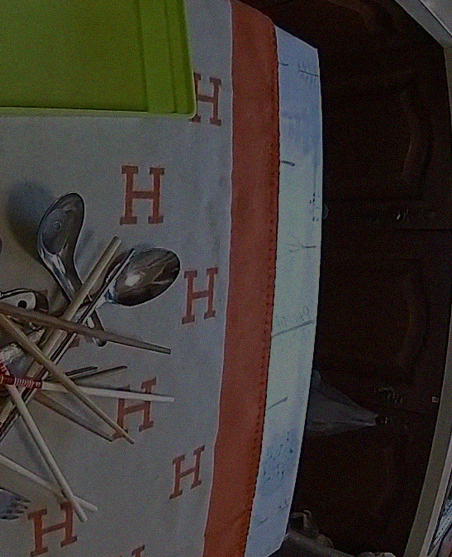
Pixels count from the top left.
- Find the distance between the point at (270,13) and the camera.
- 76.0 centimeters.
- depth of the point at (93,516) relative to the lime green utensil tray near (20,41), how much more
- 9.5 centimeters.
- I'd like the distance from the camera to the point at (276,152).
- 52.6 centimeters.
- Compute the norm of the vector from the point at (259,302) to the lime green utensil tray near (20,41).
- 34.0 centimeters.
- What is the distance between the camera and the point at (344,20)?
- 79.4 centimeters.
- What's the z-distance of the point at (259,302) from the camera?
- 52.4 centimeters.
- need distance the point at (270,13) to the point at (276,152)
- 38.3 centimeters.
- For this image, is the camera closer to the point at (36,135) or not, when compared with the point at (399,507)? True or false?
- True.
